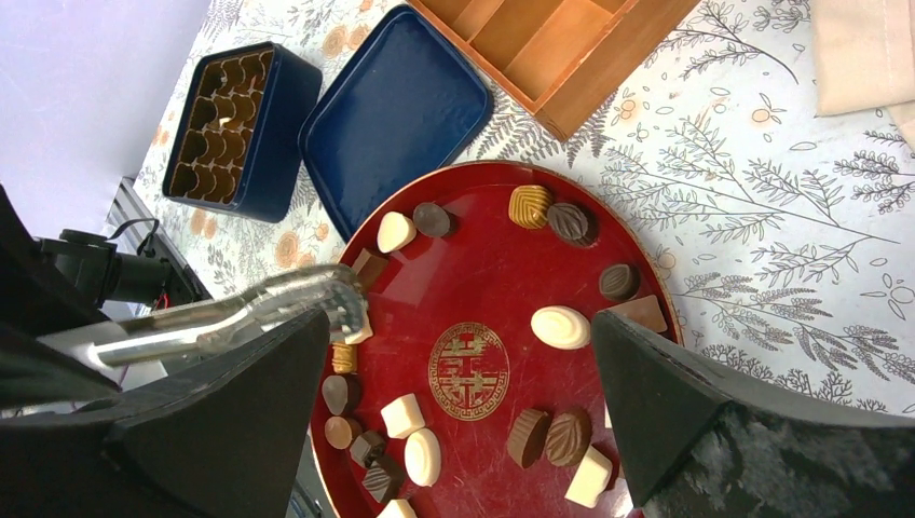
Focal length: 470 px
- In gripper-forward terms, how far away is the chocolate at [560, 326] from the tips? A rough figure will do.
- 8 centimeters
- How far off is the round red plate at [485, 271] from whoever took this picture? A rough figure will do.
- 35 centimeters
- what sideways move puts the gripper in line with the chocolate at [560, 326]? A rough figure will do.
- 6 centimeters to the right
- How far apart sideways are the gripper tips and the round red plate at [485, 271], and in what direction? A rough figure will do.
- 2 centimeters to the right
